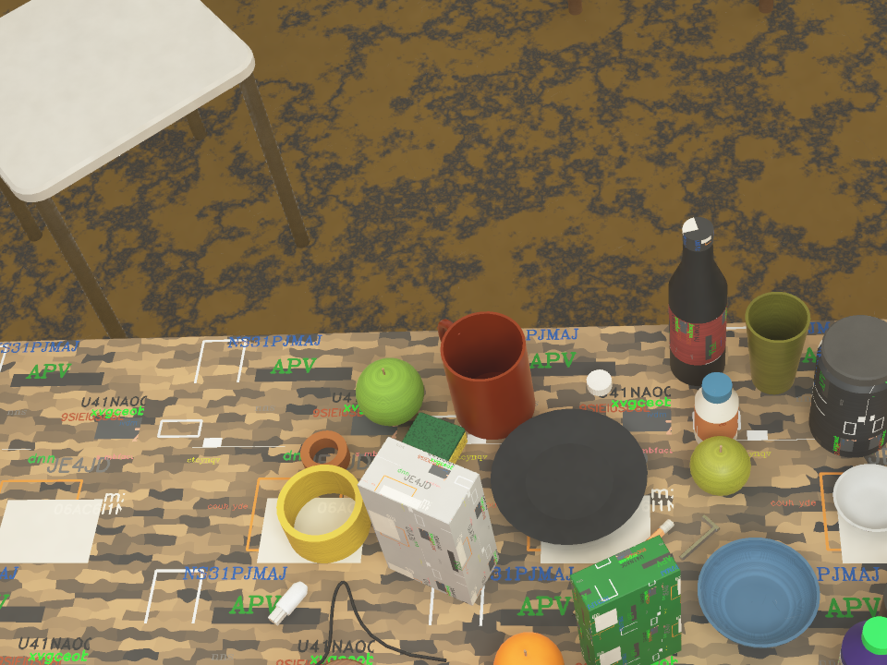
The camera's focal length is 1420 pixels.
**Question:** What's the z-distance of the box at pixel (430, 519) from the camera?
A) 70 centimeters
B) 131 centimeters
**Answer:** B

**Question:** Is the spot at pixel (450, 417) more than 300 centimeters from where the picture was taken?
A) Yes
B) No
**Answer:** B

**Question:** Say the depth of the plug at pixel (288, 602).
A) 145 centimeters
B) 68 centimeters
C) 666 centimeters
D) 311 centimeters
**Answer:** A

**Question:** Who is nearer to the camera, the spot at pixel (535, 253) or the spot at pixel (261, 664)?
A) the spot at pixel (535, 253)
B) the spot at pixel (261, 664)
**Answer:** B

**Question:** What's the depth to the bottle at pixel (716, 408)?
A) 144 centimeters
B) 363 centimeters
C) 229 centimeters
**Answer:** A

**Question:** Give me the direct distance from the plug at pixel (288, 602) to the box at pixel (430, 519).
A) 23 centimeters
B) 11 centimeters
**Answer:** A

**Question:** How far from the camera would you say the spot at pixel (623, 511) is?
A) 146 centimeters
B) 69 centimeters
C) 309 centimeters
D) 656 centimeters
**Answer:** A

